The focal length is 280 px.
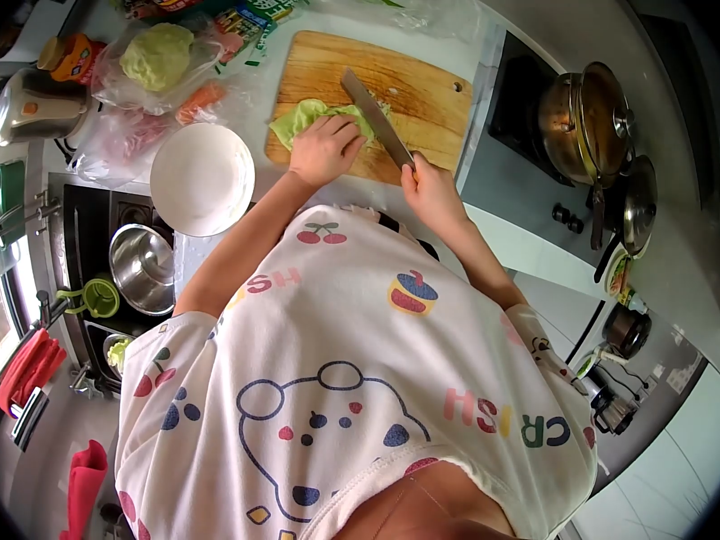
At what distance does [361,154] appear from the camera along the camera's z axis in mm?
450

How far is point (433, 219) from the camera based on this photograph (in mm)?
359

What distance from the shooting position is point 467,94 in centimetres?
43.3

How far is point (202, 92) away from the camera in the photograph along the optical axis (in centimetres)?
32.3

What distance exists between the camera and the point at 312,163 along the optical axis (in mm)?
384

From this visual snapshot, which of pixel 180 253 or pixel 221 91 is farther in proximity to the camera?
pixel 180 253

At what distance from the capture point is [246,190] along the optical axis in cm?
42.0

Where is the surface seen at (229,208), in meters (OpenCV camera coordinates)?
(-0.228, -0.108, 0.438)

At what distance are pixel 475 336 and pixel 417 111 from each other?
41.1 centimetres

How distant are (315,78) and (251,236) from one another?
28.5 cm

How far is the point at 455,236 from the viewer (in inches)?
13.90

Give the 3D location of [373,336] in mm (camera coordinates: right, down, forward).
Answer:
(11, 53, 217)

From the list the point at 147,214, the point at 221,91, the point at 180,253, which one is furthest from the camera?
the point at 147,214

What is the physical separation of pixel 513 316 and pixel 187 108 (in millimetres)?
562

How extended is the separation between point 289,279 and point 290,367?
0.257 ft

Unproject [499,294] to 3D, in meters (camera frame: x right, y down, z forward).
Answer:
(0.191, 0.034, 0.345)

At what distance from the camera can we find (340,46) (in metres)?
0.359

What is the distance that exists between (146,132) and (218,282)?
319mm

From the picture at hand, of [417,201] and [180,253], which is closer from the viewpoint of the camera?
[417,201]

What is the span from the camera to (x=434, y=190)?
0.347 m

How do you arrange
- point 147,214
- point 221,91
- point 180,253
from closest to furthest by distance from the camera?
point 221,91 → point 180,253 → point 147,214

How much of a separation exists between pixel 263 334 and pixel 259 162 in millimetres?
352
